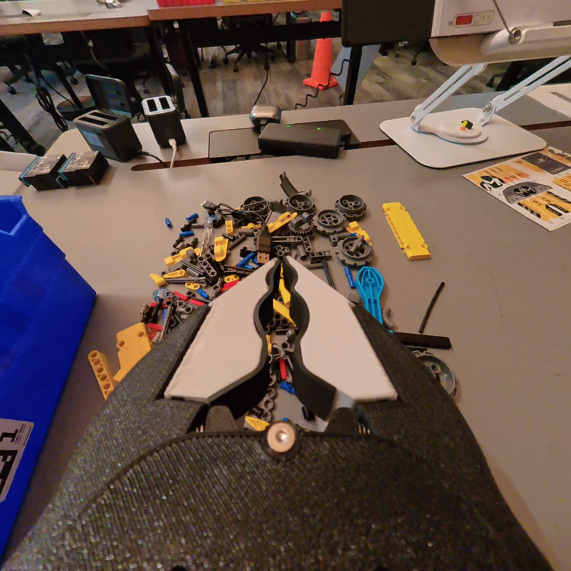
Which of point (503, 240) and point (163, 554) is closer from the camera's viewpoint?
point (163, 554)

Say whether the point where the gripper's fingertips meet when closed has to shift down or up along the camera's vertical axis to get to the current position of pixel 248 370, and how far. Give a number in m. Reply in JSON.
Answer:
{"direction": "down", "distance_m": 0.039}

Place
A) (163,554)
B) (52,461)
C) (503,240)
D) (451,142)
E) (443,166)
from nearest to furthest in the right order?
(163,554)
(52,461)
(503,240)
(443,166)
(451,142)

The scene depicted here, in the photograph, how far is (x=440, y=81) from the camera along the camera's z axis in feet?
8.550

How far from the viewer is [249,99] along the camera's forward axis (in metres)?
2.453

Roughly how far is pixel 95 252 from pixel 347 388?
316 mm

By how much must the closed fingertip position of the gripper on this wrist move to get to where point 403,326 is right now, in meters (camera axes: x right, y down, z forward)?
(0.105, 0.051, 0.061)

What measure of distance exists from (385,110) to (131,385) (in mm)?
608

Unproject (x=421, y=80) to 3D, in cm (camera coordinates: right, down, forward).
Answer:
(151.4, -228.2, 266.5)

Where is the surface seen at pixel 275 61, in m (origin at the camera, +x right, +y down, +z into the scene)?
(-0.136, -2.971, 3.181)

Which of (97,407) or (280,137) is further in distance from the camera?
(280,137)

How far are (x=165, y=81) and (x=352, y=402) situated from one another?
2.044 m

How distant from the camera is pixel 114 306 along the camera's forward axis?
0.230 metres

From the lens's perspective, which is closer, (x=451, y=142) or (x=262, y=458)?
(x=262, y=458)

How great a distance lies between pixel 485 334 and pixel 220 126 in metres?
0.513

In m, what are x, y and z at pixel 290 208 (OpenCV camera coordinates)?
(0.006, -0.091, 0.284)

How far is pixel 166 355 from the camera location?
0.075 meters

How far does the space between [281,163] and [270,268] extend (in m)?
0.310

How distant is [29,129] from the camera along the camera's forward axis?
2102 millimetres

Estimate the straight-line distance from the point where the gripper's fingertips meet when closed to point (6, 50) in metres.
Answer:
1.923

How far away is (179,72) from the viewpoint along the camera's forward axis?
2.898 metres

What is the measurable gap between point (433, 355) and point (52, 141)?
2967mm

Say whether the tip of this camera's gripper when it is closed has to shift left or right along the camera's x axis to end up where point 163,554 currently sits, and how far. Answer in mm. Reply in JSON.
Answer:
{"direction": "left", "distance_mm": 19}

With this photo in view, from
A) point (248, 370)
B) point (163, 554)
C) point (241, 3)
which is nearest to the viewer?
point (163, 554)

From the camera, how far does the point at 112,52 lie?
1164 millimetres

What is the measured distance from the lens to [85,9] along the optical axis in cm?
117.6

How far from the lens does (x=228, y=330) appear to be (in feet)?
0.277
